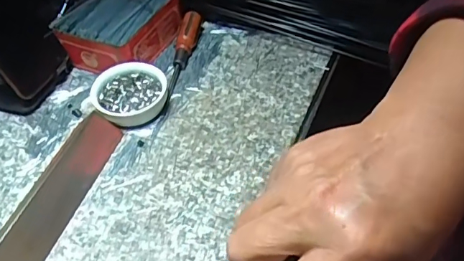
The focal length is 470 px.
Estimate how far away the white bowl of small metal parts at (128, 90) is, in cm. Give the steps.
Edge pixels: (89, 93), (168, 93)
True span ≈ 7.7 cm
Span in pixels = 168 - 89 = 79 px
Distance from the camera = focal length * true span / span in pixels = 470 * 7.7 / 79 = 45.8 cm
